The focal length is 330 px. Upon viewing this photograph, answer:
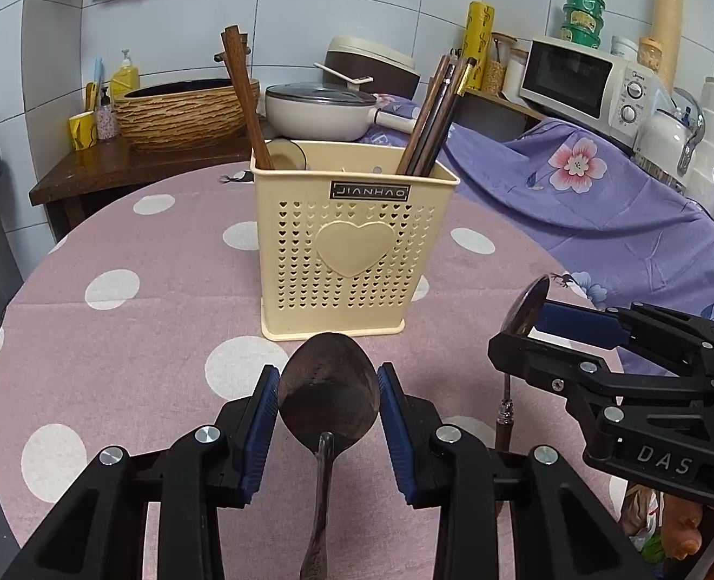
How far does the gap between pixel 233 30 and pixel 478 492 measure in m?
0.232

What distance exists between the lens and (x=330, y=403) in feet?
0.364

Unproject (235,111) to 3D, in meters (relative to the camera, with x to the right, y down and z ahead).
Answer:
(-0.269, -0.409, 0.641)

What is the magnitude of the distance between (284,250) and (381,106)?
742mm

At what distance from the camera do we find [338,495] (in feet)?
0.623

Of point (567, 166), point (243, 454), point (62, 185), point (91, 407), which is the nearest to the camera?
point (243, 454)

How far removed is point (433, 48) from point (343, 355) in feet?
4.535

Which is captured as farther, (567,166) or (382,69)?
(382,69)

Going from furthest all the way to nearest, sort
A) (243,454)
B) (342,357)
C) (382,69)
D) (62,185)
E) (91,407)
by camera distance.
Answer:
1. (382,69)
2. (62,185)
3. (91,407)
4. (342,357)
5. (243,454)

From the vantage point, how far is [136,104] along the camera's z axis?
1.662 feet

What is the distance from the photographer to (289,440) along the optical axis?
0.708 feet

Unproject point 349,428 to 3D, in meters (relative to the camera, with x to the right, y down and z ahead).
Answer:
(-0.002, 0.048, 0.110)

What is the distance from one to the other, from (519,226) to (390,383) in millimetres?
745

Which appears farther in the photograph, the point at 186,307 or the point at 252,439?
the point at 186,307

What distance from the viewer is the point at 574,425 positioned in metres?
0.251

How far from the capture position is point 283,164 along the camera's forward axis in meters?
0.241

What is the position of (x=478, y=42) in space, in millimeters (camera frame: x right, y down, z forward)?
(465, -888, 897)

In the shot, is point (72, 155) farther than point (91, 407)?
Yes

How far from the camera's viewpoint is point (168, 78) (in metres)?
0.780

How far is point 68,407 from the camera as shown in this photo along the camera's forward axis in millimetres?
182

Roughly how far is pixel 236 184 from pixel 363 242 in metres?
0.382

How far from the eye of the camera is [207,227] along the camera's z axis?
406mm

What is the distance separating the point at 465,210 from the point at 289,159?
1.368 feet
